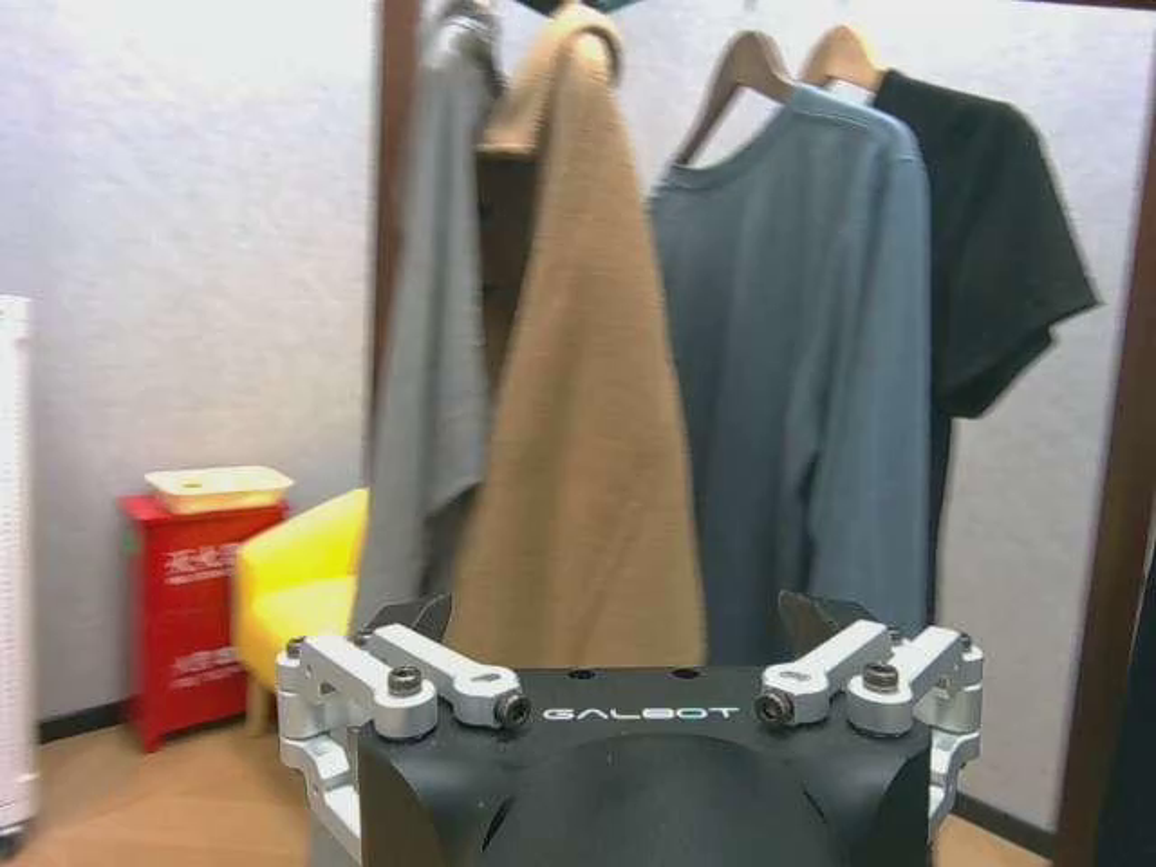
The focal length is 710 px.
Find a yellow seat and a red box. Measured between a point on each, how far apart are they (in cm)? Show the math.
Yellow seat: at (298, 568), depth ~ 169.7 cm
Red box: at (186, 672), depth ~ 171.7 cm
Difference across the image ~ 38.6 cm
Depth difference = 171.7 - 169.7 = 2.0 cm
Distance = sqrt(difference across the image**2 + depth difference**2) = sqrt(38.6**2 + 2.0**2) = 38.7 cm
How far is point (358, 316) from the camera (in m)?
2.099
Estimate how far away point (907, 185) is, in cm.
47.1
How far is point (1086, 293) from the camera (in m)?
0.510
